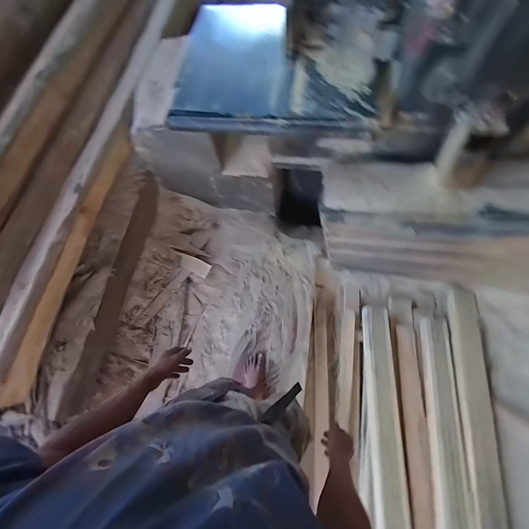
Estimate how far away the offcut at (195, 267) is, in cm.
156.9
